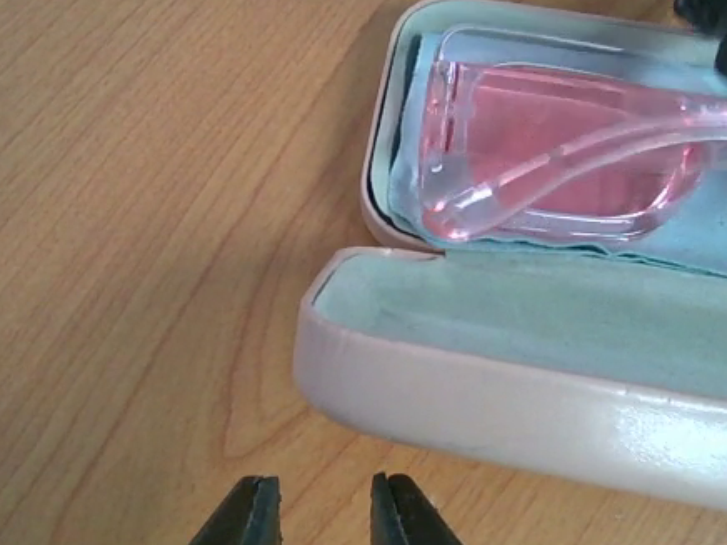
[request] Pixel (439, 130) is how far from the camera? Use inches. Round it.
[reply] about 6 in
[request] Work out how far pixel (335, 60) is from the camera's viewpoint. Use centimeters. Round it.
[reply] about 18 cm
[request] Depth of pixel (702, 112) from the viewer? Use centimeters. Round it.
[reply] about 15 cm
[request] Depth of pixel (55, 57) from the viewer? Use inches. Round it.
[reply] about 7 in
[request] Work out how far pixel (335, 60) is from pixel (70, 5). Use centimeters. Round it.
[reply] about 8 cm
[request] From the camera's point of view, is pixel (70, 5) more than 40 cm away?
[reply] nope
